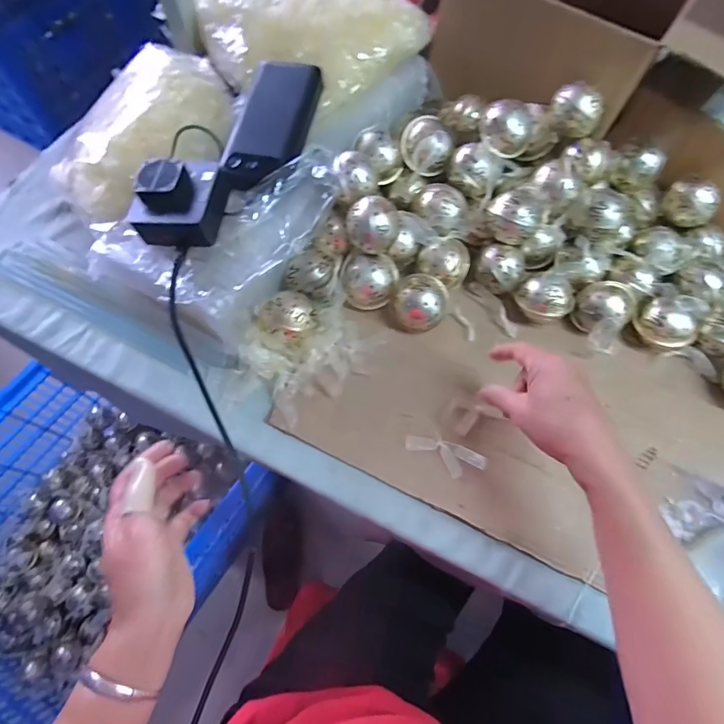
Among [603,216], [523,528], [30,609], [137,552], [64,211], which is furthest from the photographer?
[30,609]

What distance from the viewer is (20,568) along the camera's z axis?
973 mm

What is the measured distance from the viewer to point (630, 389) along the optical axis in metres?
0.478

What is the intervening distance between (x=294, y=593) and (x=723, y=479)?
3.032ft

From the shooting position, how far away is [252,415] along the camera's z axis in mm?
442

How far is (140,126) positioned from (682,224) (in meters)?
0.590

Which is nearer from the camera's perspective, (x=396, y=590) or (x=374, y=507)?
(x=374, y=507)

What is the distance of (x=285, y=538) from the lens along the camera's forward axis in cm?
108.7

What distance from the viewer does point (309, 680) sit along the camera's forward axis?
50.9cm

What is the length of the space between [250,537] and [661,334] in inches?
37.51

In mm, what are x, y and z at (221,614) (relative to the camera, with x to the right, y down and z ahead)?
(-330, 595, 1050)

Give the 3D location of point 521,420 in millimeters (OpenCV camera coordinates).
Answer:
(128, 47, 358)

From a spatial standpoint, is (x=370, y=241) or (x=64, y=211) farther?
(x=64, y=211)

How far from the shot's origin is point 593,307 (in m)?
0.470

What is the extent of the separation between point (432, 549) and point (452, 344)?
20.7 centimetres

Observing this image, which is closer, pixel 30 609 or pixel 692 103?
pixel 692 103

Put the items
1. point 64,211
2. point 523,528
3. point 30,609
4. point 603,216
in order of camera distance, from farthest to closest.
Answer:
point 30,609
point 64,211
point 603,216
point 523,528

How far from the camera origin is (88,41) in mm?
1515

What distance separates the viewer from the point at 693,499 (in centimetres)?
43.5

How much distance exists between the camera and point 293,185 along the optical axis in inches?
17.44

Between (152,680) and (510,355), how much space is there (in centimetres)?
36.9

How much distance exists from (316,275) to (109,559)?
0.991ft

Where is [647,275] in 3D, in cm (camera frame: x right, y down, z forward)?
(30.5, -9.3, 47.5)
